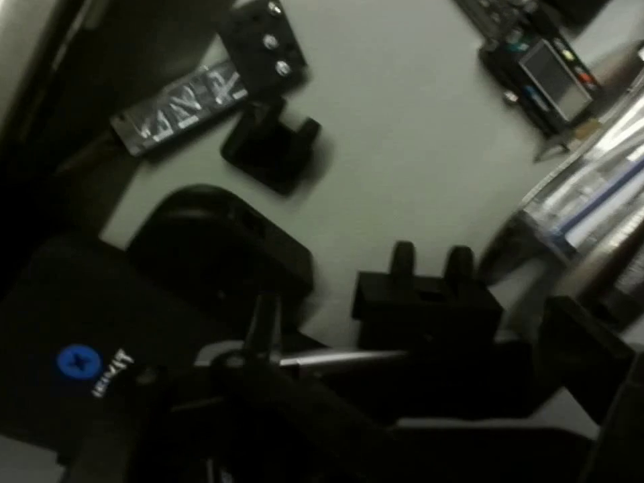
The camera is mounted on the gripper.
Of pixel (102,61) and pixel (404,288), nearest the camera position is pixel (102,61).
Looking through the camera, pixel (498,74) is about 0.242 metres away.
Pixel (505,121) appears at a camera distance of 0.257 metres.
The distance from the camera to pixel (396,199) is 0.270 metres.
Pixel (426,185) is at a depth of 0.268 metres.
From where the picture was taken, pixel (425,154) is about 0.261 metres away.
